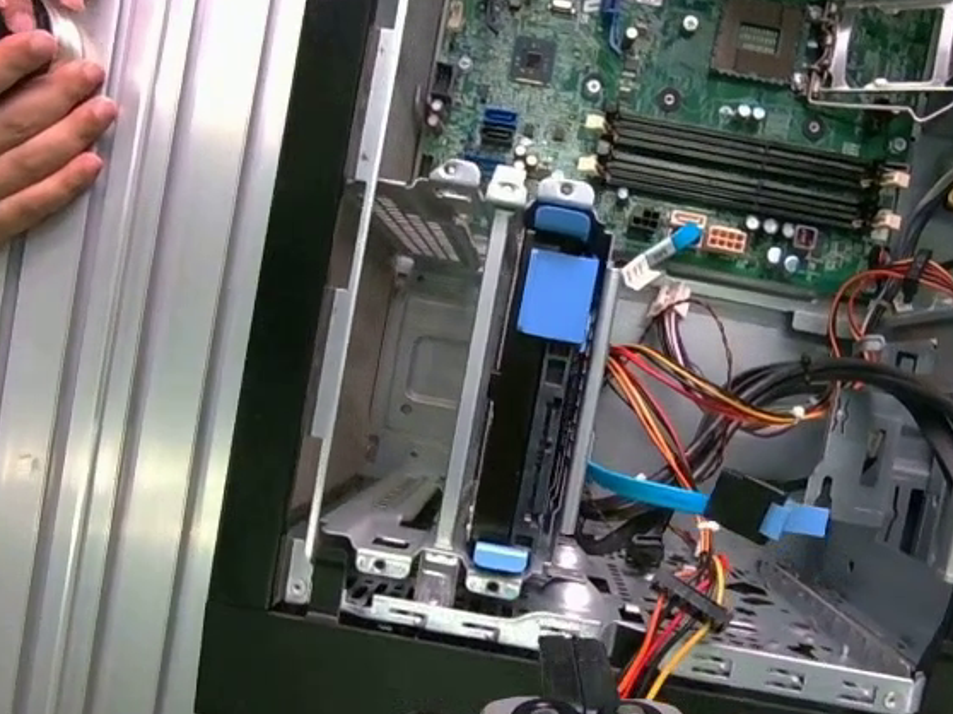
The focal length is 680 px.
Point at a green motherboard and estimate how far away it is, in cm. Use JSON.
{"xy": [605, 86], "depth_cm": 33.8}
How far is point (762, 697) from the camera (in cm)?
19.7
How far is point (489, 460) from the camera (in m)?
0.21
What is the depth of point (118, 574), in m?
0.37
